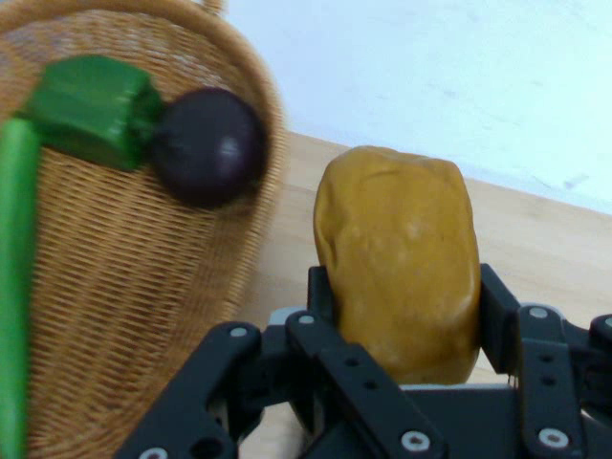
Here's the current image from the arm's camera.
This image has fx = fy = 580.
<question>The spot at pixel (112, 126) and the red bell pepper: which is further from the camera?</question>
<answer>Red bell pepper not visible</answer>
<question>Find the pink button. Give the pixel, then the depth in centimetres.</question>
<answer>Not in frame</answer>
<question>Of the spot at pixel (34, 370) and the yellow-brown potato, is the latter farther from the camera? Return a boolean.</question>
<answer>False</answer>
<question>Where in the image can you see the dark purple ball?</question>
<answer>(209, 145)</answer>
